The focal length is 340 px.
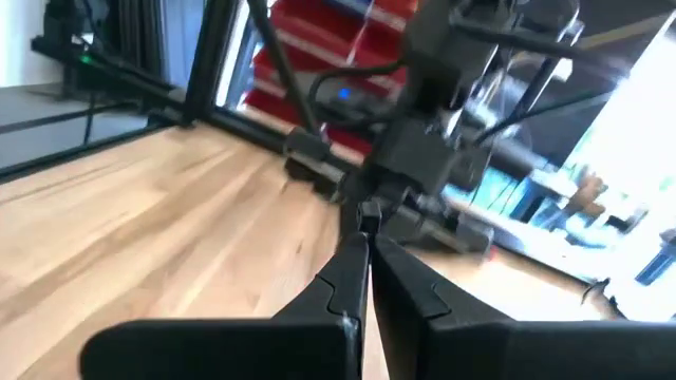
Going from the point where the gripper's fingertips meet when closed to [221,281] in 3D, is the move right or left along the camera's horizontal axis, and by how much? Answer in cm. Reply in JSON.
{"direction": "left", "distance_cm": 10.6}

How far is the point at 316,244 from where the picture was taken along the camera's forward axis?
37.8 cm

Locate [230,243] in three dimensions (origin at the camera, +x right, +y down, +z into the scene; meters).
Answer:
(-0.102, 0.049, 0.323)

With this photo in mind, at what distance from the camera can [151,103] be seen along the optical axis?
1.776ft

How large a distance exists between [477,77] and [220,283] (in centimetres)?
24.6

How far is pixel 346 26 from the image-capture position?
2.099 meters

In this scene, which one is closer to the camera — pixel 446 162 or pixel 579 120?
pixel 446 162

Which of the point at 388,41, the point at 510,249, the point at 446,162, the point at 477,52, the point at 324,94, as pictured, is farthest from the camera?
the point at 388,41

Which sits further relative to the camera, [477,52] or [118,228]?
[118,228]

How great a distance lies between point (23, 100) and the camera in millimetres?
1871

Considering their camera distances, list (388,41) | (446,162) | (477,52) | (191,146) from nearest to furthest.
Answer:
(477,52) → (446,162) → (191,146) → (388,41)

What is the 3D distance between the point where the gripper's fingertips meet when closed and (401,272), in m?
0.034

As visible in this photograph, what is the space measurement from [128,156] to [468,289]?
0.427 metres

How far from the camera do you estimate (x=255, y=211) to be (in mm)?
387

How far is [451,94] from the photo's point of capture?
25.1 cm

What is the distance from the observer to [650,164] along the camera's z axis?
10.269 ft

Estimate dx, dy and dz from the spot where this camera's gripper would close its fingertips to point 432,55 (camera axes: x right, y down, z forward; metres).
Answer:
(0.050, -0.107, 0.112)

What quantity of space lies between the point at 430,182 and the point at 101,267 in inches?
9.65

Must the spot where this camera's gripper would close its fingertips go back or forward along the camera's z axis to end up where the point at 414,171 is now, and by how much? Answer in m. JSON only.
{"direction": "forward", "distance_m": 0.147}

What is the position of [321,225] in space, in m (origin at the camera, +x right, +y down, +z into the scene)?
(-0.021, 0.042, 0.417)

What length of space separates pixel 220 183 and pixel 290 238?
11.7cm

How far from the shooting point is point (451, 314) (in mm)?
58

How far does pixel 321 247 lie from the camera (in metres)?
0.375

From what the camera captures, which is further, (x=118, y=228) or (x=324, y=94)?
(x=324, y=94)

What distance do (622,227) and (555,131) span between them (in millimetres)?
1343

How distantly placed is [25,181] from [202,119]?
282mm

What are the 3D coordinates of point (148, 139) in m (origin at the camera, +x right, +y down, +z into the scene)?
(-0.242, -0.065, 0.433)
